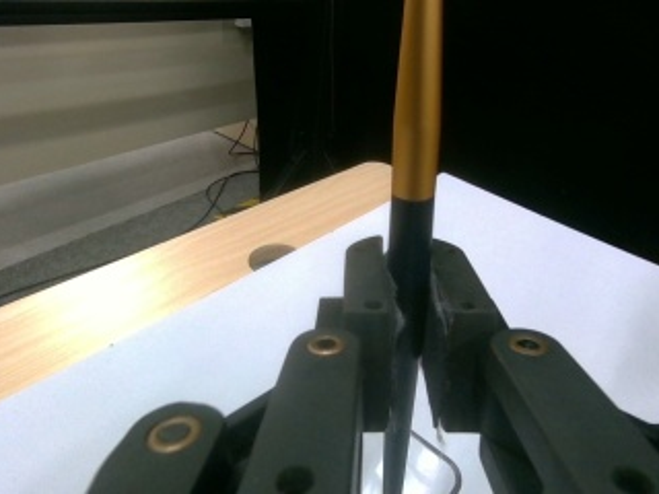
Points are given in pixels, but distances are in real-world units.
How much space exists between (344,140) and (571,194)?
2.312ft

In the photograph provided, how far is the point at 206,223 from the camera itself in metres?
1.661

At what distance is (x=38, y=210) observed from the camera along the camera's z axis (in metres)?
1.517

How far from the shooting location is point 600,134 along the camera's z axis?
0.902 metres

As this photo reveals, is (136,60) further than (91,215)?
No

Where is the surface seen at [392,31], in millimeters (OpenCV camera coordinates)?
(165, -563, 1157)

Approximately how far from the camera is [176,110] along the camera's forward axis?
59.00 inches

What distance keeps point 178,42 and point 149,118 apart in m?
0.250

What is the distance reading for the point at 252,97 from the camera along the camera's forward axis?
1.712 meters

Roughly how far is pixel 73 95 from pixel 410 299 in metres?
1.418

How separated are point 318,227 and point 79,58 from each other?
3.651 feet

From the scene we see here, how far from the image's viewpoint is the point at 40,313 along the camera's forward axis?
325 mm

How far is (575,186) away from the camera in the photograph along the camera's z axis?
0.971 metres

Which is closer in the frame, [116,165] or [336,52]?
[336,52]

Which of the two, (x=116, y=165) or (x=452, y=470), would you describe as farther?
(x=116, y=165)

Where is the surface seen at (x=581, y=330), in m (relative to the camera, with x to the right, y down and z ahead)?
(0.192, 0.064, 0.327)

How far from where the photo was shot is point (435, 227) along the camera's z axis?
0.430 m
